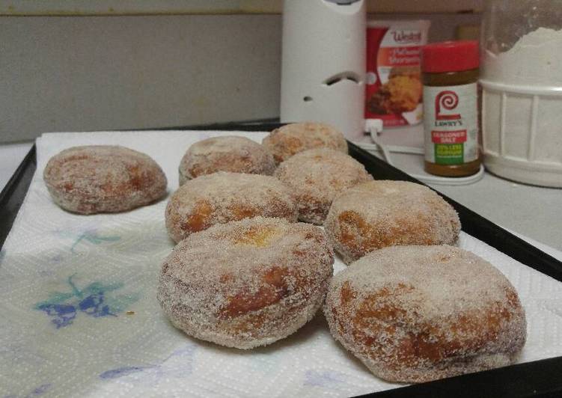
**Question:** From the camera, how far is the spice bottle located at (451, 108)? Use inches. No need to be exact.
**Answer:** 32 in.

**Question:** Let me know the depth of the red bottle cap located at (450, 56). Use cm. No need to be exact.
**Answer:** 79 cm.

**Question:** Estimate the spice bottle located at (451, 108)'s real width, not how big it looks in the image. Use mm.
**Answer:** 52 mm.

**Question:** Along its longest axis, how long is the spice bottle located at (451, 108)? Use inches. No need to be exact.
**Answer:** 5 in.

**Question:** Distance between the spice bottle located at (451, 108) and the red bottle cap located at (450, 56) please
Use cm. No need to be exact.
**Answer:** 5 cm.

